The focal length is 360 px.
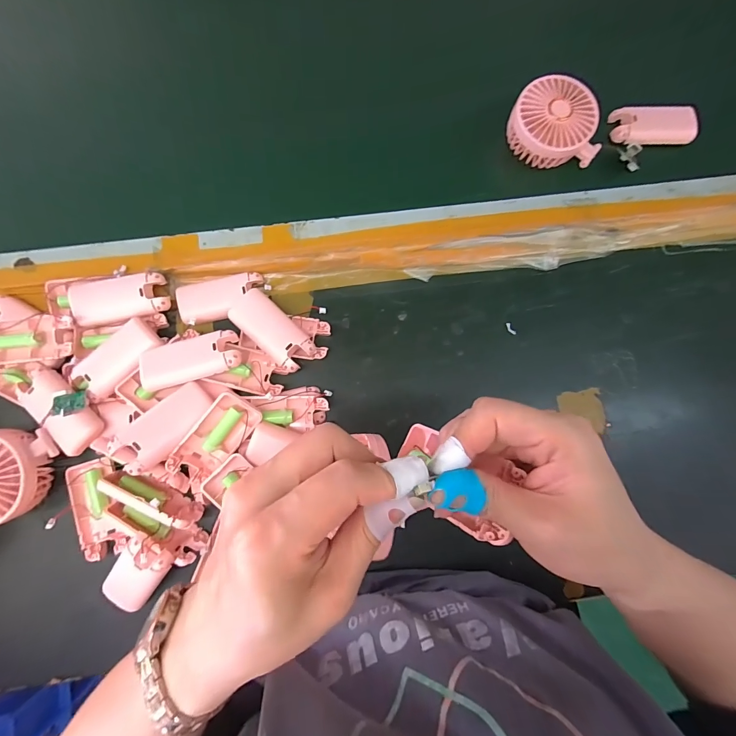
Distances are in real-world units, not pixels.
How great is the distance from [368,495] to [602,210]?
0.44m

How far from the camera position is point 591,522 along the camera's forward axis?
0.16 m

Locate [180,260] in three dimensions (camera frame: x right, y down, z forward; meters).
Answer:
(-0.204, -0.118, 0.386)

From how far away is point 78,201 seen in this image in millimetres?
745

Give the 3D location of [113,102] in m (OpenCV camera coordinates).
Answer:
(-0.498, -0.520, 0.690)

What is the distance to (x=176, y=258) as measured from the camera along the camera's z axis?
386mm

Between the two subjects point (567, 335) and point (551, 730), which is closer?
point (551, 730)

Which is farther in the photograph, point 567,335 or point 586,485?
point 567,335

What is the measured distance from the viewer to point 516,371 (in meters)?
0.41

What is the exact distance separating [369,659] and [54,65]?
0.97 metres

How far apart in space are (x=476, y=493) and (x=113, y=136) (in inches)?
37.83

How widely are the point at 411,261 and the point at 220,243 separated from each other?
0.21 metres

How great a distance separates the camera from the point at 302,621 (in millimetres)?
143

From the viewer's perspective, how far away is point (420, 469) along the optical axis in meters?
0.16

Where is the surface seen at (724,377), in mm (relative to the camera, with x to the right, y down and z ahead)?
(416, 10, 424)

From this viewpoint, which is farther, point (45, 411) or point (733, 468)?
point (733, 468)

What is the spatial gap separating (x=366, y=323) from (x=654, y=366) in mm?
340

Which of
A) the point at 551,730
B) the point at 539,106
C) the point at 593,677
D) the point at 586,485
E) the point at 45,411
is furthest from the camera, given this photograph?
the point at 539,106

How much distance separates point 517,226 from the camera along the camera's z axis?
1.333 ft

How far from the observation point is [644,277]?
0.44 meters

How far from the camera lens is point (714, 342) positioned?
1.410 ft

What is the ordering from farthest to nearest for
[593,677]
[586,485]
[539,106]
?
1. [539,106]
2. [593,677]
3. [586,485]

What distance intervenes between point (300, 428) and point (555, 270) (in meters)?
0.35
